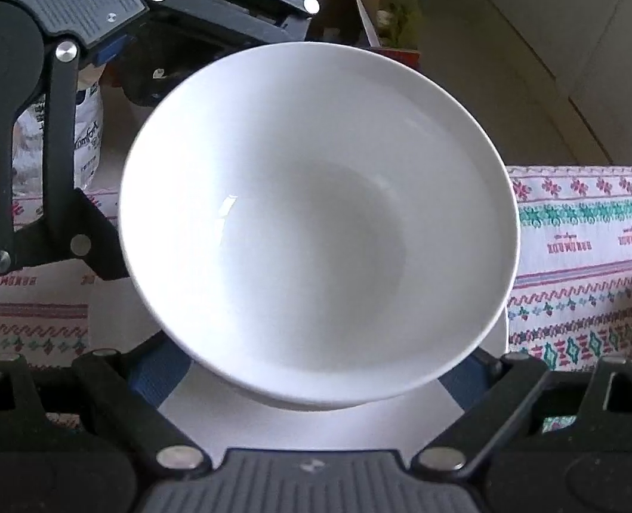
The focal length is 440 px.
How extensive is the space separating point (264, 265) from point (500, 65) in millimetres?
1431

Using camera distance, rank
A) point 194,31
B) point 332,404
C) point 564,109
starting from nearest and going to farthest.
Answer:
1. point 332,404
2. point 194,31
3. point 564,109

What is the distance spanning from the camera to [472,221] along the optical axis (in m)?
0.12

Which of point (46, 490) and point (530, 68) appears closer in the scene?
point (46, 490)

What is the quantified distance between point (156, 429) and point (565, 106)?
4.368ft

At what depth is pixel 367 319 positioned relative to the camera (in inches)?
5.03

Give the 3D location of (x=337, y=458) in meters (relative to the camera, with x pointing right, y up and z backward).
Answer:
(0.003, -0.028, -0.058)

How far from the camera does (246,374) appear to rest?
9.1 cm

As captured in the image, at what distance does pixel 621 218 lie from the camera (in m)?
0.27

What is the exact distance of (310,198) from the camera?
0.461 feet

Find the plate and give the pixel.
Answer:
[316,419]

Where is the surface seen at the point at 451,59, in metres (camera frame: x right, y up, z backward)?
(0.431, 0.617, -1.259)

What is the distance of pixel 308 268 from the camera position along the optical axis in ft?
0.45

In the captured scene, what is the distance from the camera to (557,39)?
104.1 cm

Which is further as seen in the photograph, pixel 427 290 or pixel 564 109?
pixel 564 109

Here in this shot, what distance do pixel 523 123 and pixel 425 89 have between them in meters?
1.21

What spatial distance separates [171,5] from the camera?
133mm

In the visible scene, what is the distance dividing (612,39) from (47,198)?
1.21m
